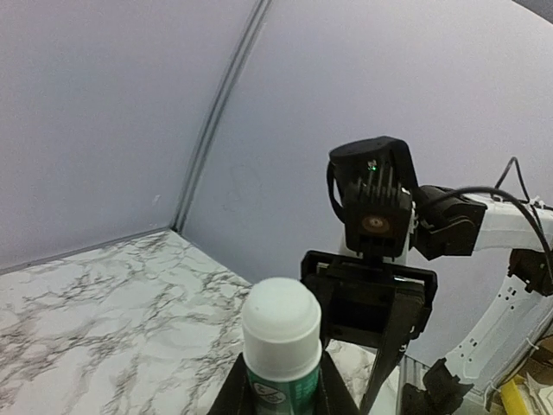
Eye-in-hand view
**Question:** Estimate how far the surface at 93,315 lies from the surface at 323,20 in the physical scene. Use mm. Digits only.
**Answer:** 805

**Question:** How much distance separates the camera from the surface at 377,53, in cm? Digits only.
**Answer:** 58.2

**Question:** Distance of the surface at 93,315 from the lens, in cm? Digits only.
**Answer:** 39.8

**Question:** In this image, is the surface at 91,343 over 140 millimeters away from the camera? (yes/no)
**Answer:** Yes.

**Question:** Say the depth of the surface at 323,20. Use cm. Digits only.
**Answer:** 61.6

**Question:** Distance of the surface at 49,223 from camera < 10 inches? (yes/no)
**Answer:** No.

